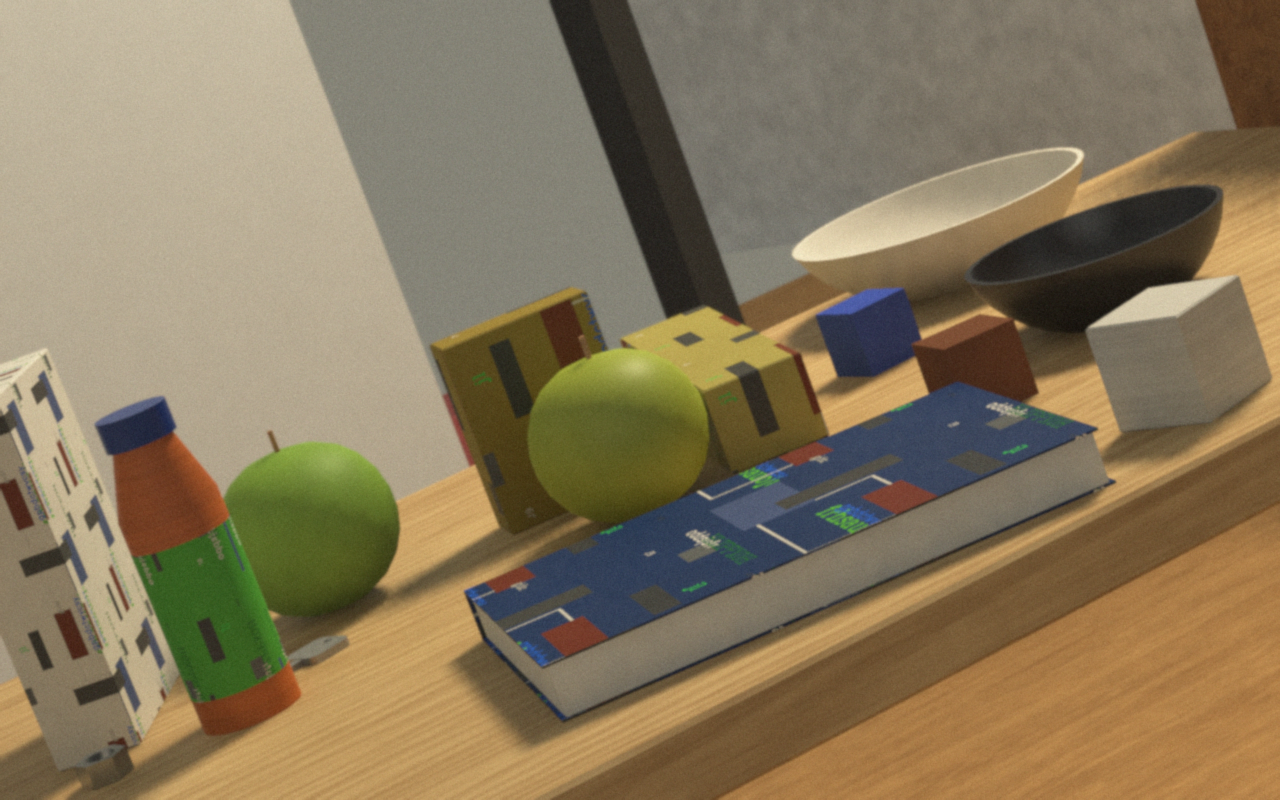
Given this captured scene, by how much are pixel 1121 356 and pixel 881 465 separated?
3.95 inches

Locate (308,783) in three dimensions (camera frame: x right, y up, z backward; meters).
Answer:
(-0.122, -0.141, -1.116)

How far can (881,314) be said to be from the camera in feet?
4.67

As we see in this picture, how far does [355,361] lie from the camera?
3.84 meters

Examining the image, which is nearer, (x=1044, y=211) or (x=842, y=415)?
(x=842, y=415)

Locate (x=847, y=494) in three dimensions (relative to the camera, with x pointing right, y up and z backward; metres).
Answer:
(0.078, -0.036, -1.146)

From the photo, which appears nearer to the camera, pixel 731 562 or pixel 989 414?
pixel 731 562

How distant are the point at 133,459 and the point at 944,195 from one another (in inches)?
22.85

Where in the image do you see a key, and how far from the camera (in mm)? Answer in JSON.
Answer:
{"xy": [318, 651], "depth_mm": 1284}

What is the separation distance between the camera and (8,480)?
1.23 meters

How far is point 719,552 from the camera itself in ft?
3.71

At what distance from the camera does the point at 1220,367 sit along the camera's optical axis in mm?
1151

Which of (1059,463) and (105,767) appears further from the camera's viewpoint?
(105,767)

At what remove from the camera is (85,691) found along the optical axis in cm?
125.2

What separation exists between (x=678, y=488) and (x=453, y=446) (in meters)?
2.61

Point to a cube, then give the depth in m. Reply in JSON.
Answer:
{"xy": [977, 358], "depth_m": 1.271}

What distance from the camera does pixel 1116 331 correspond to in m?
1.16

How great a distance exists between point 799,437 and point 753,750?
322 millimetres

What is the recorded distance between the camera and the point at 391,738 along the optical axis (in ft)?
3.72
